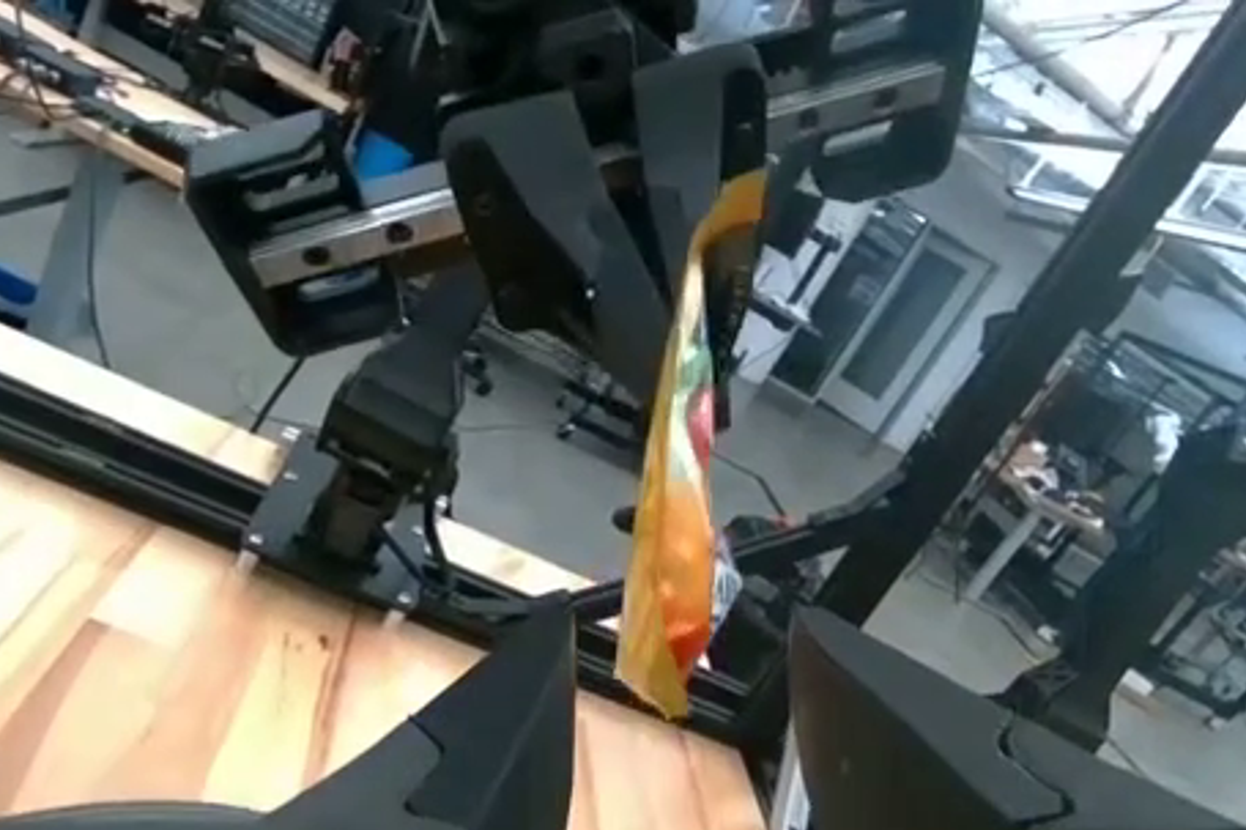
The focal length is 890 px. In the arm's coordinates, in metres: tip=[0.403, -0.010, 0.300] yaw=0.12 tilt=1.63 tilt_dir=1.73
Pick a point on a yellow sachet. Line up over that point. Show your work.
Yellow sachet: pixel (677, 469)
Going straight down, the gripper lands at: (688, 655)
Offset right in the image ≈ -0.011 m
Offset up in the image ≈ 0.006 m
Image right, in the arm's axes = (cos(yaw), sin(yaw)) = (cos(0.12), sin(0.12)) = (0.993, 0.120)
Image up, in the arm's axes = (-sin(yaw), cos(yaw)) = (-0.120, 0.993)
Move = offset right × image right + offset up × image up = -0.011 × (0.993, 0.120) + 0.006 × (-0.120, 0.993) = (-0.012, 0.005) m
Target = tip + move = (0.403, -0.010) + (-0.012, 0.005) = (0.391, -0.005) m
Distance to move = √((-0.012)² + 0.005²) = 0.013 m
Already lined up (within 0.02 m)? 0.013 < 0.02, so yes
